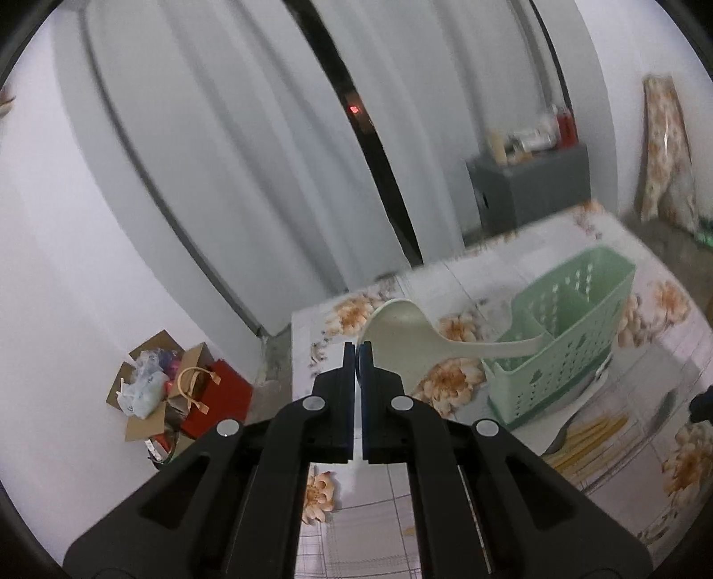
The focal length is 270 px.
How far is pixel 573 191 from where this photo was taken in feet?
3.080

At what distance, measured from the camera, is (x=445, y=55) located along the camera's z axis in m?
0.840

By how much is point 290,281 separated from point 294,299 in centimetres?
10.6

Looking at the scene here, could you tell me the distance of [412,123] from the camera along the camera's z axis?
944 millimetres

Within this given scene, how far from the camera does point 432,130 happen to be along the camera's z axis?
40.46 inches

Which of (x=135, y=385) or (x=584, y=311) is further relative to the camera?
(x=135, y=385)

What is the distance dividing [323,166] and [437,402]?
38.41 inches

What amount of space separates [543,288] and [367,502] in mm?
311

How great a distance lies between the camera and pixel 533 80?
91.7 centimetres

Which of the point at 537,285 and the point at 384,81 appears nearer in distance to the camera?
the point at 537,285

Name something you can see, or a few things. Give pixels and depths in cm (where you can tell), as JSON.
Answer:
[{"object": "grey cabinet", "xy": [534, 187], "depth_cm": 90.7}, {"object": "cream plastic spoon", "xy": [396, 343], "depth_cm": 14.7}, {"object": "mint-green perforated utensil caddy", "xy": [566, 343], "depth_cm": 17.1}, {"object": "metal spoon", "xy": [659, 414]}, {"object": "table", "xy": [370, 534]}]

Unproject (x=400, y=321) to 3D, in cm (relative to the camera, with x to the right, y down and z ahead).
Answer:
(2.3, 2.1, 14.5)

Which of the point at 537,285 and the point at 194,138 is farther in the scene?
the point at 194,138

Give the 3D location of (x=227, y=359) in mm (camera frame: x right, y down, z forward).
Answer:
(-596, 345, 1106)

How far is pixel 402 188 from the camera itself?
1.099 m

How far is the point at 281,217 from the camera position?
3.683 ft

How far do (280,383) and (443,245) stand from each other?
100.8cm

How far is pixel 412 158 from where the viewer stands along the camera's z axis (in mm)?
1030
